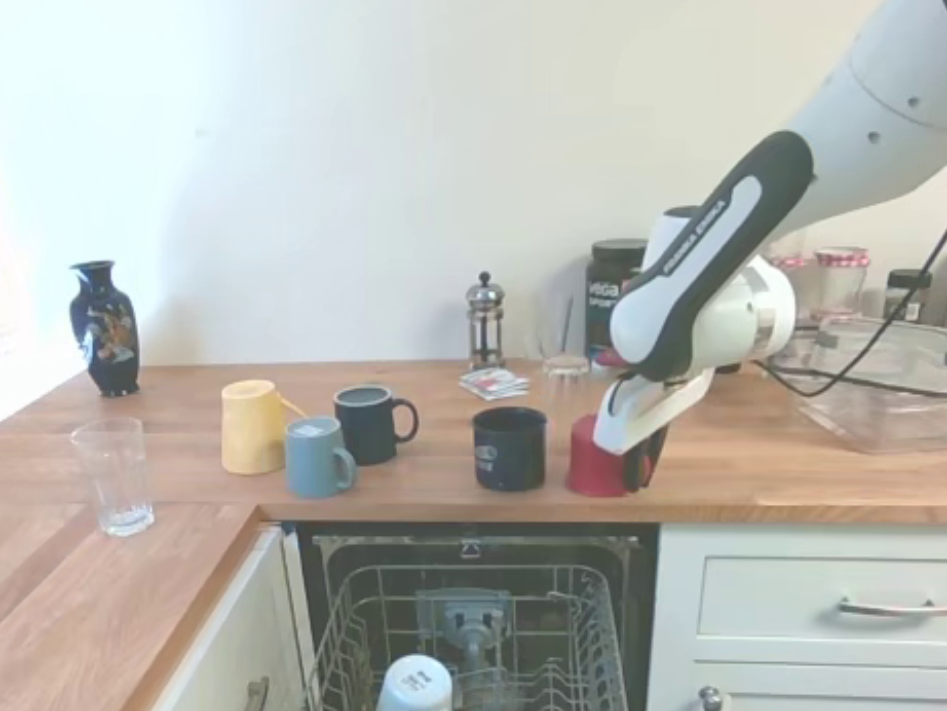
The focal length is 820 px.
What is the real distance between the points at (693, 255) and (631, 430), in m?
0.254
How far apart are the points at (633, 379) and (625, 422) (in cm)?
4.8
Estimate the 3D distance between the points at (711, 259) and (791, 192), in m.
0.080
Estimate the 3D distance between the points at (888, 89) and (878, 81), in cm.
0.9
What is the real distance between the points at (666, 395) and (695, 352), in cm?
19.1
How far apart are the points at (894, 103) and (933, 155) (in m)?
0.054
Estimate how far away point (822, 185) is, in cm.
60.4
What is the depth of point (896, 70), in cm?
54.2
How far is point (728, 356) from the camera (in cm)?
77.2
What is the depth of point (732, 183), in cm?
64.9
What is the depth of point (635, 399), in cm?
87.8
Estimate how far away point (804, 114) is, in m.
0.612
